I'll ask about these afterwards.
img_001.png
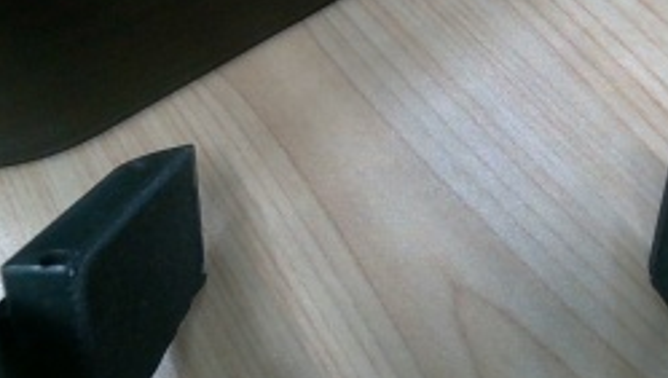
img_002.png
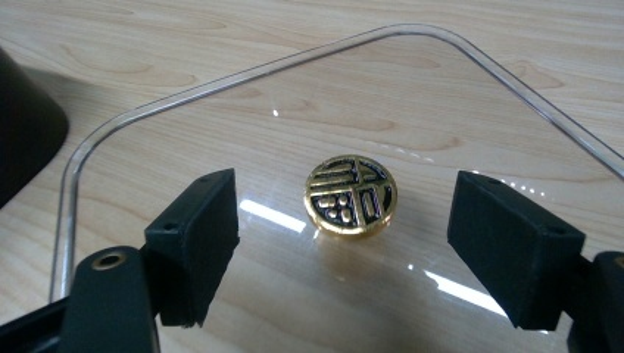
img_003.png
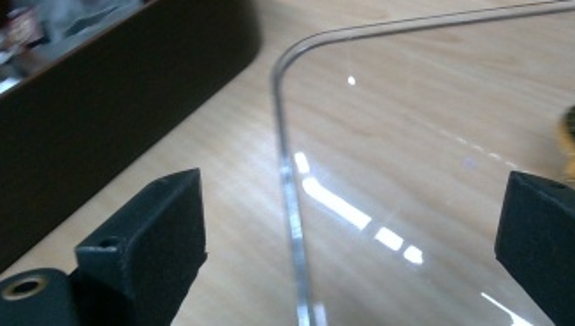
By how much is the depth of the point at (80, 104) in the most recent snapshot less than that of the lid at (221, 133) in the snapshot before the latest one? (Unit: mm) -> 24
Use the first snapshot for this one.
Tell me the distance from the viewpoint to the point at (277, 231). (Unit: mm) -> 106
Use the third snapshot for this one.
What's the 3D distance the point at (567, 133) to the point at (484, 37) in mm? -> 110
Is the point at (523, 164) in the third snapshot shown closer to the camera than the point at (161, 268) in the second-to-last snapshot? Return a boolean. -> False
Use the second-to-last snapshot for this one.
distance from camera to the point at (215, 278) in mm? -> 82
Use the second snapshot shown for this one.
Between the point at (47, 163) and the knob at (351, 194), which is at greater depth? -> point at (47, 163)
